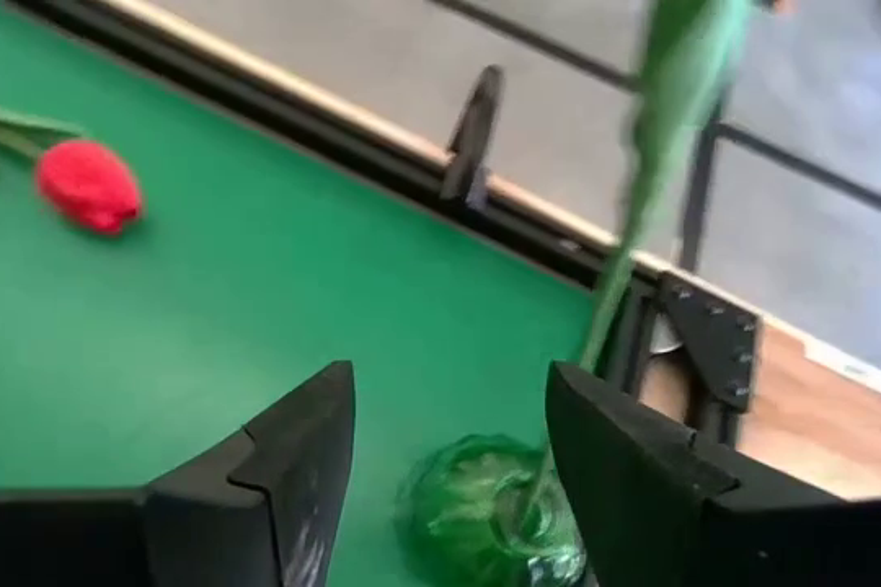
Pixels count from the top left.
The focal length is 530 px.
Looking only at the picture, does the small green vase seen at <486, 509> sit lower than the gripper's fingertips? yes
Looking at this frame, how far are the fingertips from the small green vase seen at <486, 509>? around 12.9 centimeters
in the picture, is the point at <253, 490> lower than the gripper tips yes
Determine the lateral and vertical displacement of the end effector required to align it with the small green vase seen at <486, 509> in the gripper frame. right 2.3 centimeters and down 10.2 centimeters
